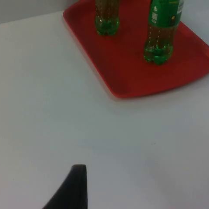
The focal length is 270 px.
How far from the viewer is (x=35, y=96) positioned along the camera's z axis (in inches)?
20.60

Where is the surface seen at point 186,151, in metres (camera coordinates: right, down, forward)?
(0.134, 0.077, 0.443)

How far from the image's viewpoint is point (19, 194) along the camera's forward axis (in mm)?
393

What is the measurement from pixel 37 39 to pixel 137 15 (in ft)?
0.87

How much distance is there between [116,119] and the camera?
48.6 cm

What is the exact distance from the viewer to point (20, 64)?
1.919ft

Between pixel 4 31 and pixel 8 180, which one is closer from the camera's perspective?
pixel 8 180

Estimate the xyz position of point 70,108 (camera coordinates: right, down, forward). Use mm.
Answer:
(-64, 9, 502)

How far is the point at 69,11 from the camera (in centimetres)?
69.7

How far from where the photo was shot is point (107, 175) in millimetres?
414

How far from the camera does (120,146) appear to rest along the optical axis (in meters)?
0.45

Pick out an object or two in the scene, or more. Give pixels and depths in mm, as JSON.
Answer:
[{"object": "tray", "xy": [126, 65], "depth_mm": 582}]

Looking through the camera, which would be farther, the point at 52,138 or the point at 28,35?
the point at 28,35

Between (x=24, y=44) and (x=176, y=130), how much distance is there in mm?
399

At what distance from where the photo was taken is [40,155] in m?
0.44

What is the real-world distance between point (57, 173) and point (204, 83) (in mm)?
337

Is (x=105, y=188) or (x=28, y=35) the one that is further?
(x=28, y=35)
